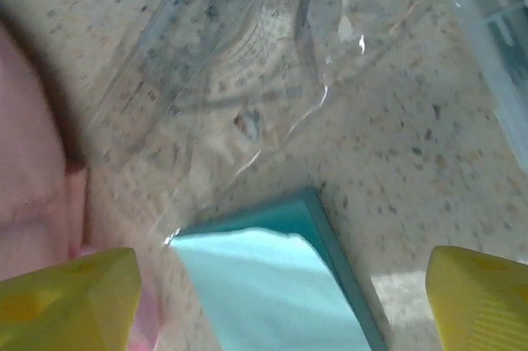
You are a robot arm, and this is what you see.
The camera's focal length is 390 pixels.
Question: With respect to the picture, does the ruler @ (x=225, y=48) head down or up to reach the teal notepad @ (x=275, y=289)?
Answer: Down.

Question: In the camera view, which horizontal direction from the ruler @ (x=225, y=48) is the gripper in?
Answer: Right.

